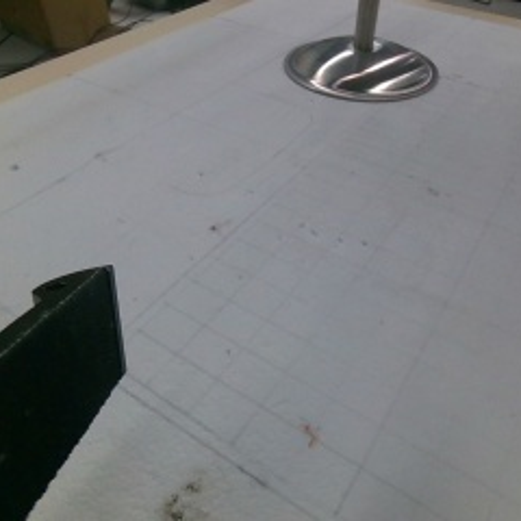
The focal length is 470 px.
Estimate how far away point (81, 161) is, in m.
0.328
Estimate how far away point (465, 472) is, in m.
0.184
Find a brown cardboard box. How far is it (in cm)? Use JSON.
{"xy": [61, 24], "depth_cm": 185.8}
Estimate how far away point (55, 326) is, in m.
0.073
